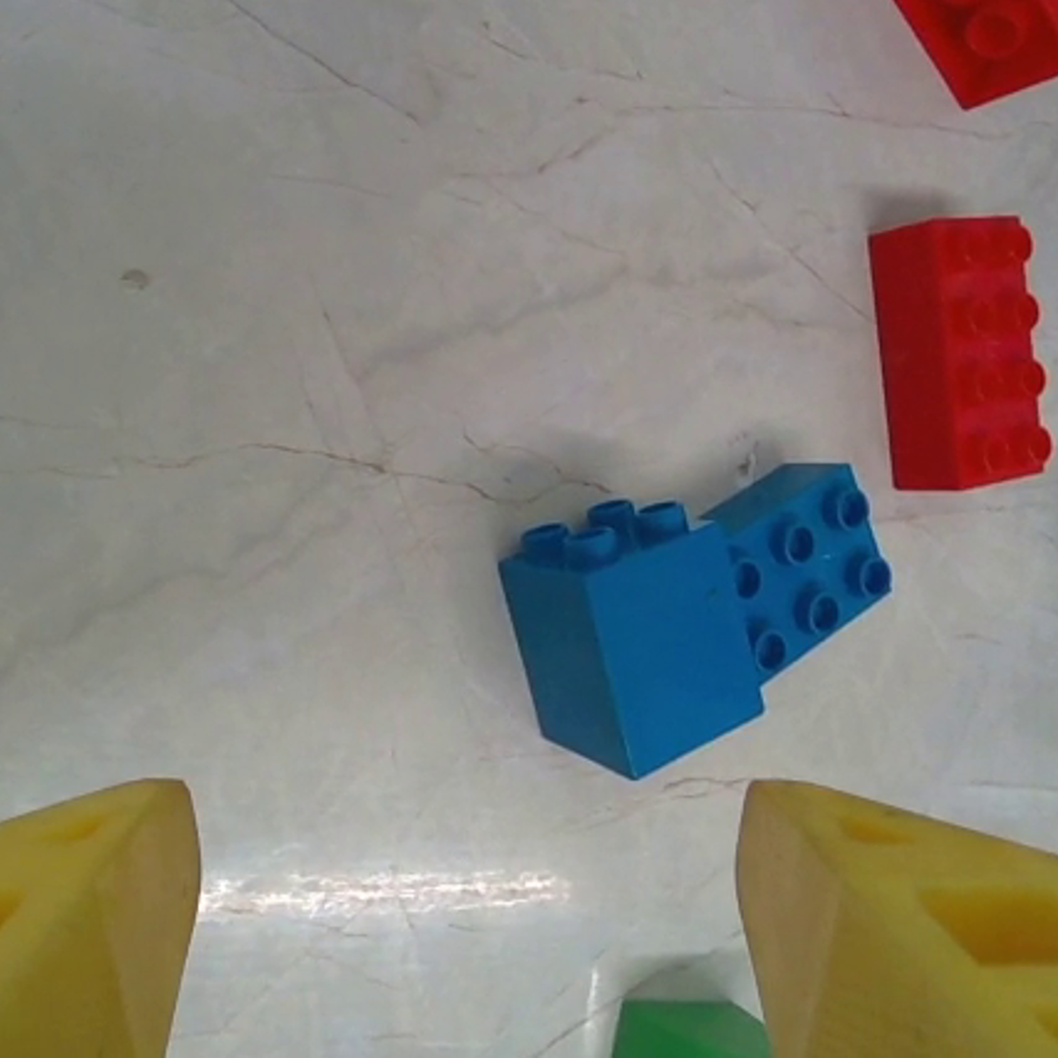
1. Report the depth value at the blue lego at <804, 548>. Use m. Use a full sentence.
The blue lego at <804, 548> has a depth from the camera of 0.201 m.
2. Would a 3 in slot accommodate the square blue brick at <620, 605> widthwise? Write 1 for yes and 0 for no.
1
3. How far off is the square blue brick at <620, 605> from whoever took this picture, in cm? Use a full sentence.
Looking through the camera, the square blue brick at <620, 605> is about 16.8 cm away.
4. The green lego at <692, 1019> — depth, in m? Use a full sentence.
The distance from the camera to the green lego at <692, 1019> is 0.203 m.
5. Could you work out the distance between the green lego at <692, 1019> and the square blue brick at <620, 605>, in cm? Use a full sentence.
The actual distance between the green lego at <692, 1019> and the square blue brick at <620, 605> is close to 10.1 cm.
